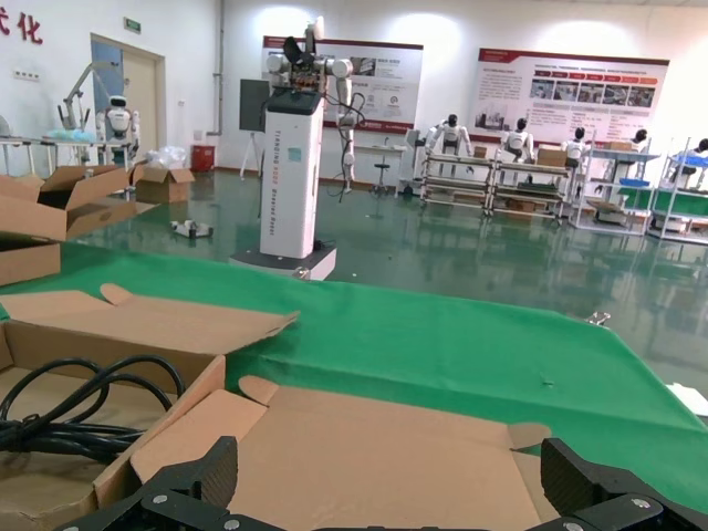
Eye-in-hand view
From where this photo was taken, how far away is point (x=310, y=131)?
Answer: 2.39 meters
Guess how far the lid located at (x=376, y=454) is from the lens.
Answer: 0.39 meters
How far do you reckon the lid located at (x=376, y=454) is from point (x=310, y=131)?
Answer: 2.23 meters
